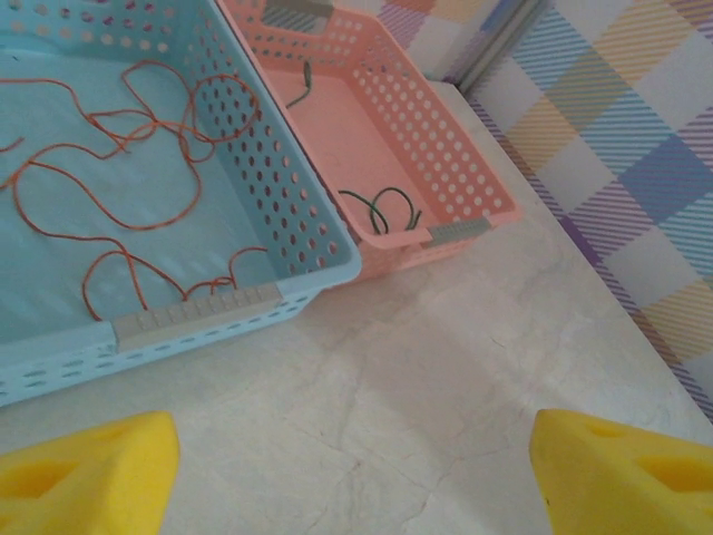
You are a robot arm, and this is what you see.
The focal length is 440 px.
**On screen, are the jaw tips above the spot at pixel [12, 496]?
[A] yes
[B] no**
A

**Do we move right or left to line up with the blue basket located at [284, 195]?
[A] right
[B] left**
B

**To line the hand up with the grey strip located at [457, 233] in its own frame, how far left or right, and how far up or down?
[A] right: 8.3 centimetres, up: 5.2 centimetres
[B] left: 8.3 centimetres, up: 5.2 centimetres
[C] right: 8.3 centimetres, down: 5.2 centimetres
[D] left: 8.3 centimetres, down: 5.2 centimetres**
C

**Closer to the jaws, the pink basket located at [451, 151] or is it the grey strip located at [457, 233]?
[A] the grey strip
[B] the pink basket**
A

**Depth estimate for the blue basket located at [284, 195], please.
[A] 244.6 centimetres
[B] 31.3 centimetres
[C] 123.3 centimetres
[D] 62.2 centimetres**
B

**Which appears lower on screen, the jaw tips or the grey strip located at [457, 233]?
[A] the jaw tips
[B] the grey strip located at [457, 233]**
A

